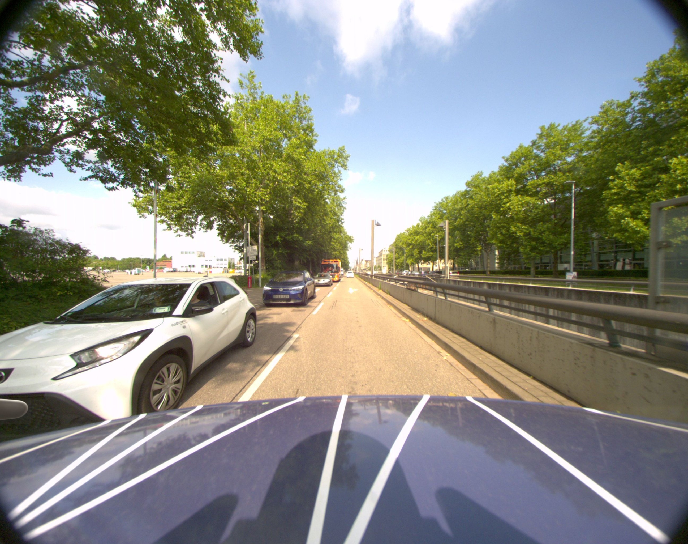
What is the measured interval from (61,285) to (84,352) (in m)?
7.43

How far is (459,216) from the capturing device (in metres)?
46.5

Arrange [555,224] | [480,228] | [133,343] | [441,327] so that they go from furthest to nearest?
[480,228]
[555,224]
[441,327]
[133,343]

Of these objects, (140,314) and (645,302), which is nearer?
(140,314)

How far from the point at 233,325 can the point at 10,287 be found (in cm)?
728

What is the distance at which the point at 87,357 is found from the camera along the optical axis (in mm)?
2226

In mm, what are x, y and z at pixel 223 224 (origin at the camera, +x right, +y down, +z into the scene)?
(-13071, -5349, 25949)

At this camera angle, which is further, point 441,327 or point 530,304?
point 530,304

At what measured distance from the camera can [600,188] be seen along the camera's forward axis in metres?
23.7

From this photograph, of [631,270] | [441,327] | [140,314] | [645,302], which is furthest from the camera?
[631,270]

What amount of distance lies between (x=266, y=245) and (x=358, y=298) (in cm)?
1532

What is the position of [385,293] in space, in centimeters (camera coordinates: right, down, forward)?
(253, 118, 1527)

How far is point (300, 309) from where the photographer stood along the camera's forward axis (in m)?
10.6

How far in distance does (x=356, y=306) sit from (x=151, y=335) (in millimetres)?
8931

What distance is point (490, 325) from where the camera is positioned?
392 centimetres

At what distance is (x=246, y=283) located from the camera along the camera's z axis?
20.2m

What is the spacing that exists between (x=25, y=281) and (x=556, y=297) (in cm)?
1954

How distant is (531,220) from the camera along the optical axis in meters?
26.7

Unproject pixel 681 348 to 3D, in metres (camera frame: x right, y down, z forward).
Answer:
(2.26, 0.49, 1.63)

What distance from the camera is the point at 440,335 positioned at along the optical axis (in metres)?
5.57

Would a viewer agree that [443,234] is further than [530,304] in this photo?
Yes

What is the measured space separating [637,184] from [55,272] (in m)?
28.5

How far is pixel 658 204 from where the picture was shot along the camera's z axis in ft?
46.2
